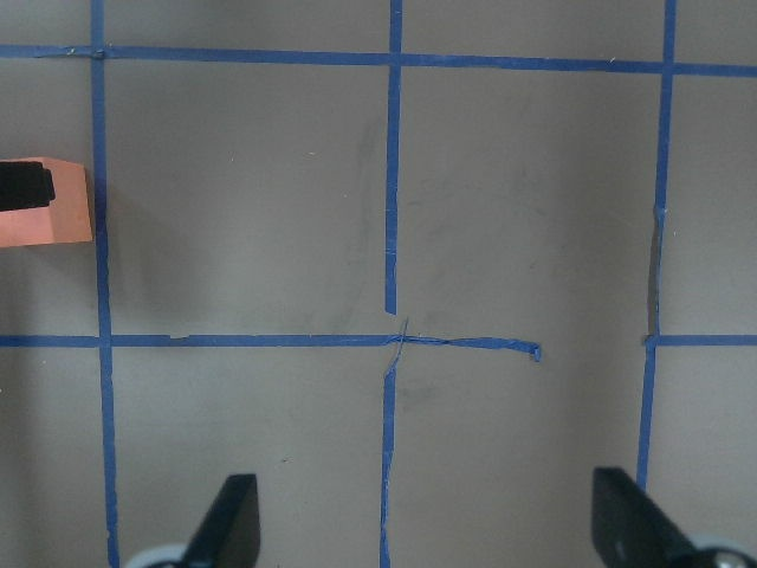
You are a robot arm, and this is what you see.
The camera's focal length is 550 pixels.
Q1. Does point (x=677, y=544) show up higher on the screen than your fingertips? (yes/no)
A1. no

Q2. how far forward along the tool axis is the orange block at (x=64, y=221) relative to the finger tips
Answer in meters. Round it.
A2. 0.26 m

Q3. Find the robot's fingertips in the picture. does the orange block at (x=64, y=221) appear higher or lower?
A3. higher

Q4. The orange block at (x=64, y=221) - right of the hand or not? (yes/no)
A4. no

